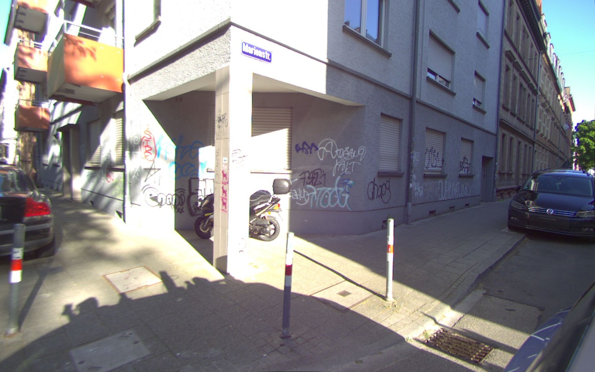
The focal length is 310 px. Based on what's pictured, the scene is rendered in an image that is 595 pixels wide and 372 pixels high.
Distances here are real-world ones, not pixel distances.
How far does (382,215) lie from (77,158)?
10.7 metres

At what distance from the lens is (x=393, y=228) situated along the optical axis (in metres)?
7.55

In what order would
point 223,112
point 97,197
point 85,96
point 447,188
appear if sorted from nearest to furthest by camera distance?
point 223,112 < point 85,96 < point 97,197 < point 447,188

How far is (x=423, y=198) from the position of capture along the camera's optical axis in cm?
921

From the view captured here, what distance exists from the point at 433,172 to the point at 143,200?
8225 mm

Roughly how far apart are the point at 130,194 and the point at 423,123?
8021mm

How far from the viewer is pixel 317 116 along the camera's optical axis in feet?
22.2

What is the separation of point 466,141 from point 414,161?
17.2ft

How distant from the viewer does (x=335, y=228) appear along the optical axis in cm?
687

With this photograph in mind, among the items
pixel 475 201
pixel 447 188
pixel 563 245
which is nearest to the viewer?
pixel 563 245

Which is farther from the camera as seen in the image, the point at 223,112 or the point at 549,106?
the point at 549,106

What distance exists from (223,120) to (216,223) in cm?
143

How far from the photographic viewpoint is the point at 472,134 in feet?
40.4

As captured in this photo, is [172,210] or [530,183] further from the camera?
[530,183]

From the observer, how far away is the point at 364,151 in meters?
6.81

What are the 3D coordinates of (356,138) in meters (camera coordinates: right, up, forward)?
(1.38, 0.94, 6.76)

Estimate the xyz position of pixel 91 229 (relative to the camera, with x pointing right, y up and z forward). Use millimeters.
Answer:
(-4298, -961, 6557)

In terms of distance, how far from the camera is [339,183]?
22.4ft

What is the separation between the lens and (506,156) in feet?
56.4

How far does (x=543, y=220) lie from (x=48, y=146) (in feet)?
69.5

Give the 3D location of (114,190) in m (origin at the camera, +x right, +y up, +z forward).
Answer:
(-4.80, -0.20, 8.26)

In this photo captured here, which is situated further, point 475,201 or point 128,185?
point 475,201

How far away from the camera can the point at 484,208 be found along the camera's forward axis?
40.1 feet
